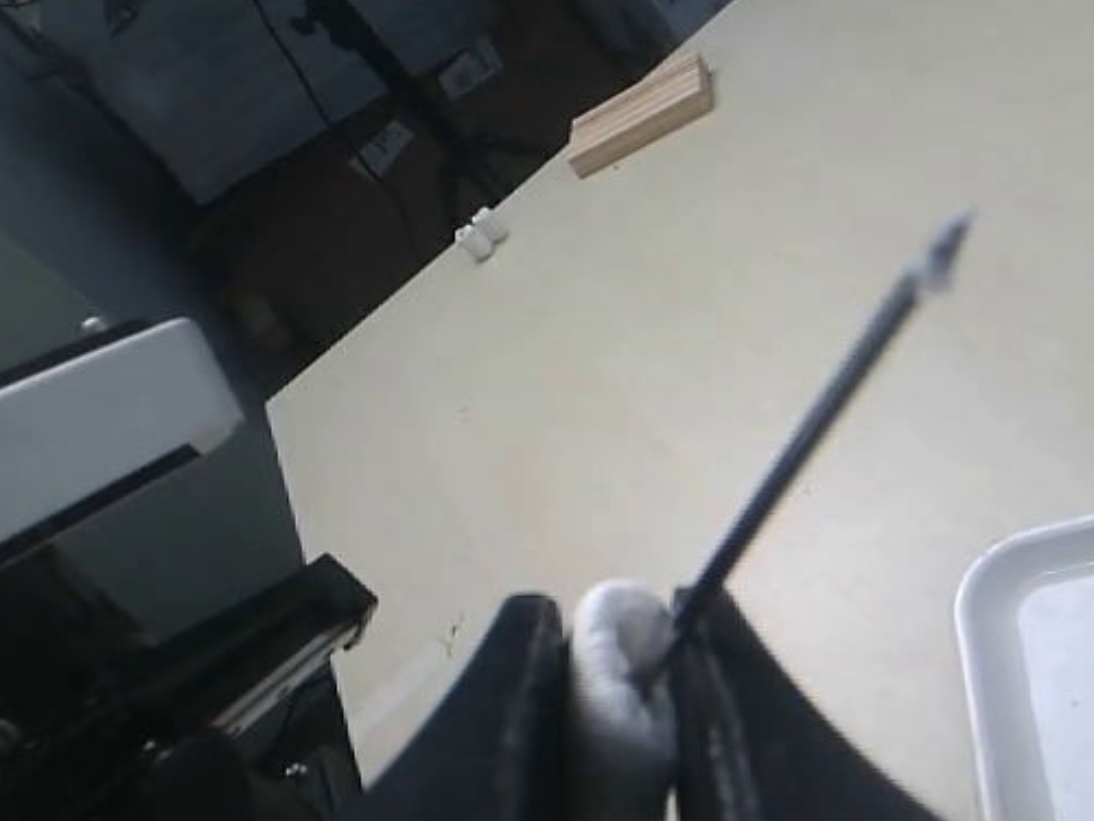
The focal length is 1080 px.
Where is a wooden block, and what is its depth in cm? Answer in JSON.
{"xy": [670, 97], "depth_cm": 75.6}
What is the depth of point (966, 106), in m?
0.584
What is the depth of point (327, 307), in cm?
172.4
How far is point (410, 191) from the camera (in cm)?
170.2
